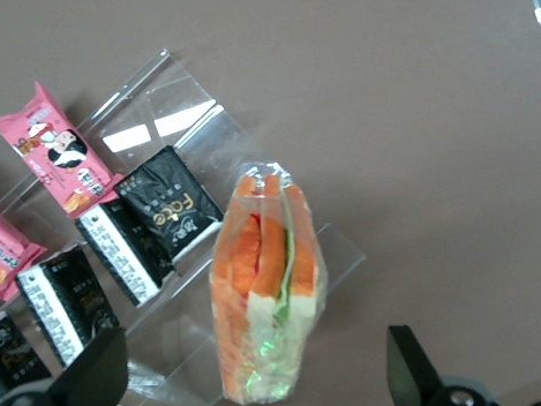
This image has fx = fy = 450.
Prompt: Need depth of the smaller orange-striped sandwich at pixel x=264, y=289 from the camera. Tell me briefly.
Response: 20.3 cm, roughly.

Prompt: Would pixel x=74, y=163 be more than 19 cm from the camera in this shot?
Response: Yes

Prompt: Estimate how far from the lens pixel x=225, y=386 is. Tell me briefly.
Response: Close to 29.3 cm.

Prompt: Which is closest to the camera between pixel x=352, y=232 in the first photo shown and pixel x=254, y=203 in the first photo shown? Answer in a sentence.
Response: Pixel x=254, y=203 in the first photo shown is the nearer one.

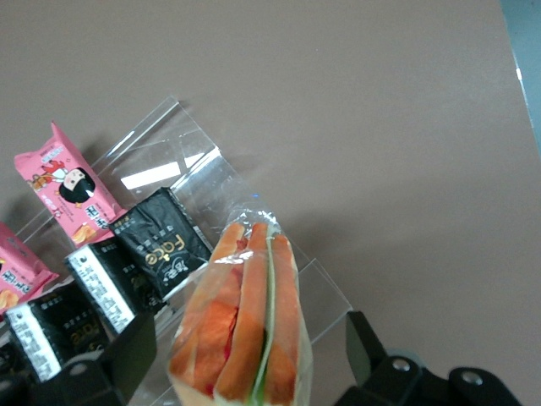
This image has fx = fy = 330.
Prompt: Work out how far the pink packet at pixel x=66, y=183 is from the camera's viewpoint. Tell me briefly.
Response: Around 29.6 cm.

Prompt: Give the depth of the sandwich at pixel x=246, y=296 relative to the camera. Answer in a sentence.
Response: That's 15.0 cm.

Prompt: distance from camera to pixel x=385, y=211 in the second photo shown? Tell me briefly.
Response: 36.7 cm, roughly.

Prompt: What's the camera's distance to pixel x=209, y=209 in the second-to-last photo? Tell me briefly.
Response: Estimated at 33.6 cm.

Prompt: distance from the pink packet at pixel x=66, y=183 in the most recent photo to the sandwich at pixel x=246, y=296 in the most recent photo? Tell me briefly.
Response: Somewhere around 23.7 cm.

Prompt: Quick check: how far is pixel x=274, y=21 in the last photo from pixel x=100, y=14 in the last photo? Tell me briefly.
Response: roughly 19.4 cm

